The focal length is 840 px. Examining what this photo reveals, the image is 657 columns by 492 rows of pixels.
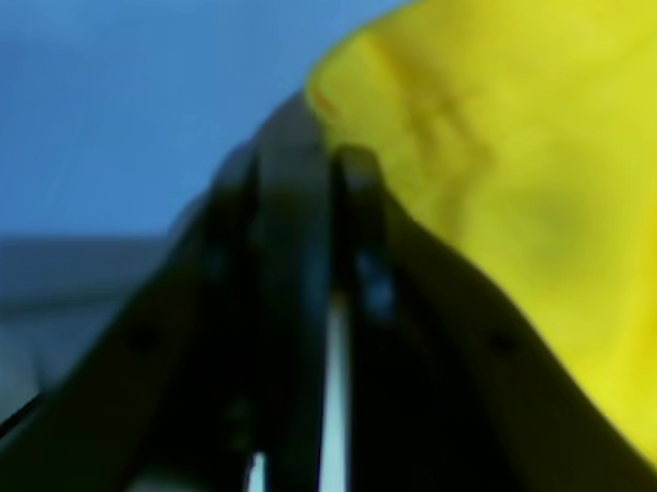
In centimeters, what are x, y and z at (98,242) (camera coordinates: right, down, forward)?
(-4.9, 0.0, 17.6)

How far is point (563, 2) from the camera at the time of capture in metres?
0.160

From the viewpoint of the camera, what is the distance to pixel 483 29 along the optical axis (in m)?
0.158

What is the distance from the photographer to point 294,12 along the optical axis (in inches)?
6.64

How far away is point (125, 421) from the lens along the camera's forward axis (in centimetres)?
7.2

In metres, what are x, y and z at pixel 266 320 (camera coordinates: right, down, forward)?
(-0.007, 0.008, 0.092)

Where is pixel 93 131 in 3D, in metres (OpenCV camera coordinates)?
(-0.049, -0.023, 0.173)

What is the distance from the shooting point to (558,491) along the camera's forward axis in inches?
2.54

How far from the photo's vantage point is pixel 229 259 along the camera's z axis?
0.095 m

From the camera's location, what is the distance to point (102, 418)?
2.83 inches

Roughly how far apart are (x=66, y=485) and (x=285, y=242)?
0.121 ft

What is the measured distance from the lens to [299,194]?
9.5cm

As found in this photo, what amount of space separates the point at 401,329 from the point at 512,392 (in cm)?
1.6

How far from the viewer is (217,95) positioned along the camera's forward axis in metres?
0.171
